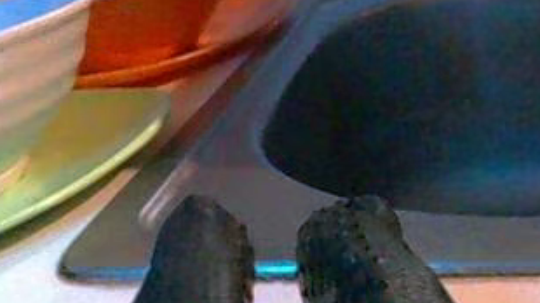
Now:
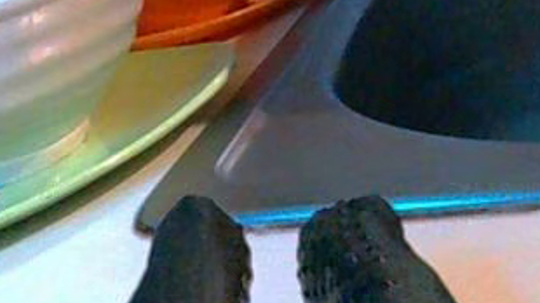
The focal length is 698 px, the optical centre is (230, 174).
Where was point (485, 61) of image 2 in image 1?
[417, 114]
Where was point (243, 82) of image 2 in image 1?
[178, 129]
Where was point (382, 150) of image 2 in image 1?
[294, 210]
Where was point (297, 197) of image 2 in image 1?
hidden
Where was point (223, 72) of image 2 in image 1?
[157, 122]
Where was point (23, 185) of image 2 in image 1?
out of view
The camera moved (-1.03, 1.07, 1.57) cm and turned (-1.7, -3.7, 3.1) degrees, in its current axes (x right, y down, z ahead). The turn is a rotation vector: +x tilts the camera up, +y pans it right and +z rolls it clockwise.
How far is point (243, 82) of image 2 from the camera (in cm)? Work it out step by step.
Same point in image 1: (178, 129)
Lens distortion: small
Without the rotation = (178, 129) rotated by (1.7, 3.7, -3.1) degrees = (220, 110)
Parallax in y = 110 - 82 = 28 px
Pixels from centre = 110 - 174 = -64 px
Depth = (focal length * move down - pixels from centre * move ahead) / parallax = (698 * 1.07 - (-64) * 1.57) / 28 = (746.86 - (-100.48)) / 28 = 847.34 / 28 = 30.3 cm
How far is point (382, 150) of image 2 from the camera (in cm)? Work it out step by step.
Same point in image 1: (294, 210)
Lens distortion: small
Without the rotation = (294, 210) rotated by (1.7, 3.7, -3.1) degrees = (341, 185)
Parallax in x = 341 - 382 = -41 px
Pixels from centre = 341 - 230 = 111 px
Depth = (focal length * move right - pixels from centre * move ahead) / parallax = (698 * (-1.03) - 111 * 1.57) / (-41) = (-718.94 - 174.27) / (-41) = -893.21 / (-41) = 21.8 cm
